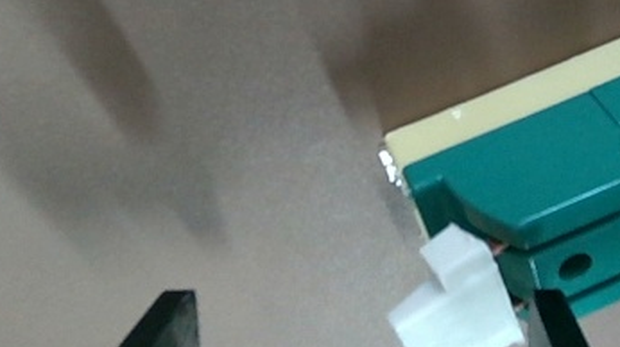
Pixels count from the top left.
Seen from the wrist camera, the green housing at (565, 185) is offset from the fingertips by 4.6cm to the right.
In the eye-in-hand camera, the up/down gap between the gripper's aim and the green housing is 3.5cm up.
